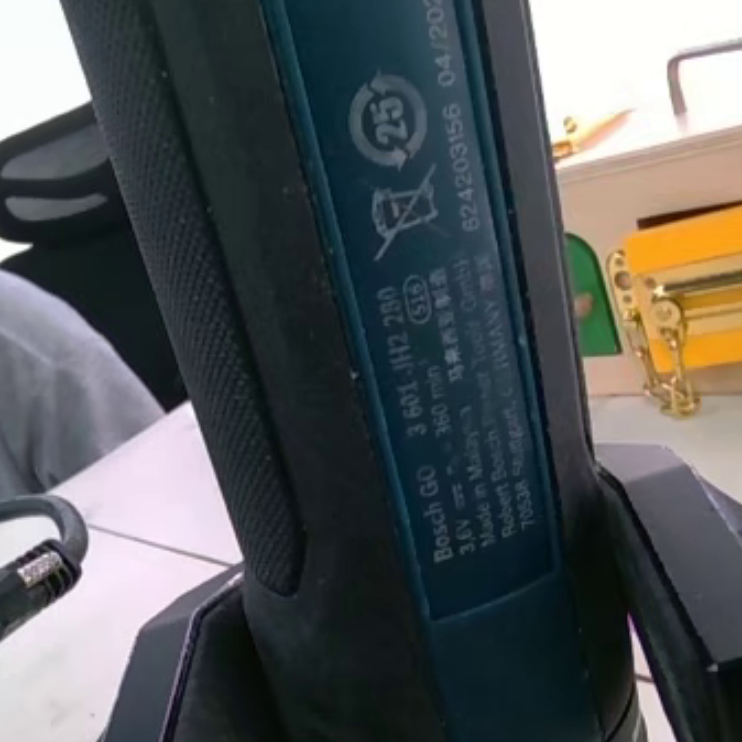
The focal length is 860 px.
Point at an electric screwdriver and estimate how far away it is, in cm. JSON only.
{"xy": [335, 172], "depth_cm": 5.8}
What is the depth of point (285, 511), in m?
0.067
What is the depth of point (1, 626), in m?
0.140
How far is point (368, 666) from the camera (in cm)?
7.1
